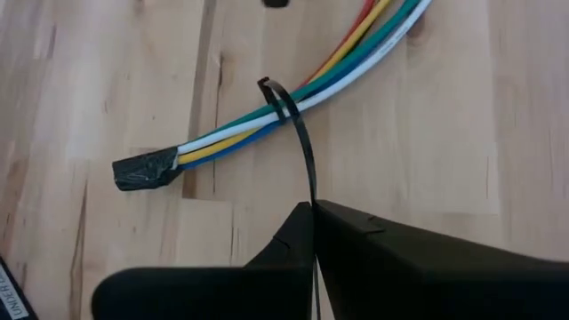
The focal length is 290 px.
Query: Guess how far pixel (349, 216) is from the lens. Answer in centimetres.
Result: 8.1 cm.
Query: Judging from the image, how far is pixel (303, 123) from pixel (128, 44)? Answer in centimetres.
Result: 14.0 cm.
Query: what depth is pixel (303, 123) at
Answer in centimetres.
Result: 17.1 cm.
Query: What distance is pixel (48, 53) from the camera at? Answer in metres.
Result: 0.215 m.
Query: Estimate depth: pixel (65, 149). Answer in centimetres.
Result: 19.8 cm.
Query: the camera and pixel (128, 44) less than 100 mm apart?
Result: No.
